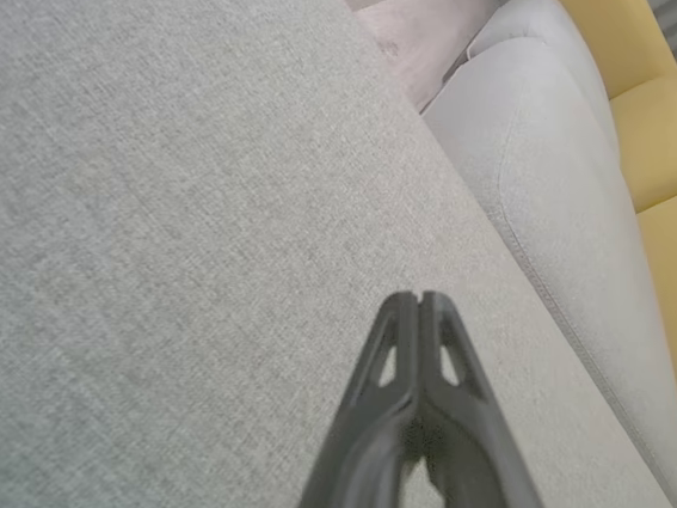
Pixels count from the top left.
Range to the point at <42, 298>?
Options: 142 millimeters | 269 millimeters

142 millimeters

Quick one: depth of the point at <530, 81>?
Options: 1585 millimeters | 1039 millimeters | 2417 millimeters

1039 millimeters

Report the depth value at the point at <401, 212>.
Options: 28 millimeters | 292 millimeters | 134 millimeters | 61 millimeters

292 millimeters

